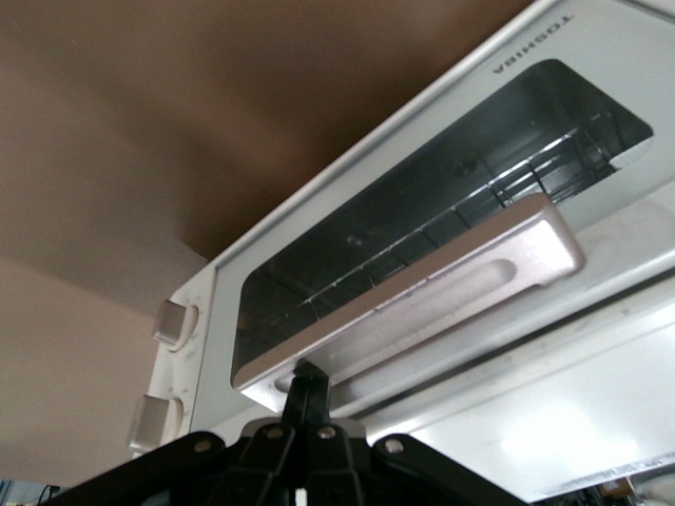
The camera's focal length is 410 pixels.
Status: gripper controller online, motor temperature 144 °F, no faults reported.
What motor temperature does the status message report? The reported motor temperature is 144 °F.
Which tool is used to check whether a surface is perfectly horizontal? A spirit level
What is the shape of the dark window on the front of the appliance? A rectangle with rounded corners
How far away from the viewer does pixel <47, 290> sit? Approx. 364 millimeters
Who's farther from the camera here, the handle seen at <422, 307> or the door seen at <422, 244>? The door
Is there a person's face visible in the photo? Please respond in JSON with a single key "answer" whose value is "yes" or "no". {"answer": "no"}
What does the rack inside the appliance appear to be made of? The rack appears to be made of metal wire.
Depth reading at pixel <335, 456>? Approx. 95 millimeters
